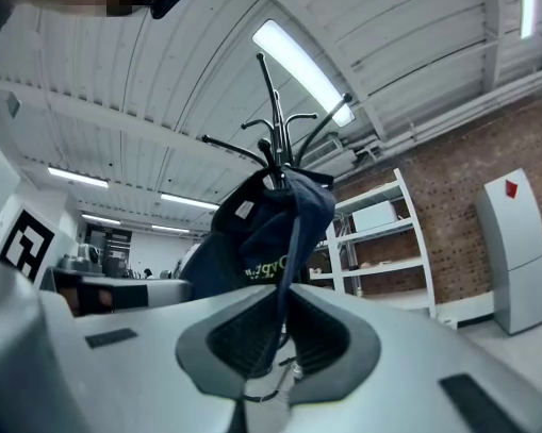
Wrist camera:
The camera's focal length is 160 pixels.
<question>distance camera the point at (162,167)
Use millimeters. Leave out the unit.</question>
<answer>2494</answer>
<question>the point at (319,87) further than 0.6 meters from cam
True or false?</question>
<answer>True.</answer>
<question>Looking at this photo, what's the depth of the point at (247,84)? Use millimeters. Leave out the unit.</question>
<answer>1339</answer>
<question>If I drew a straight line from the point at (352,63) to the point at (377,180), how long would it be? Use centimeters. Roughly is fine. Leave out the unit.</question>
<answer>167</answer>
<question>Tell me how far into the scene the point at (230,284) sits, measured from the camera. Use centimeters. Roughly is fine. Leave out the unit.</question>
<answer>19</answer>
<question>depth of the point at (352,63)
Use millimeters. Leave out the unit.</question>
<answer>1073</answer>
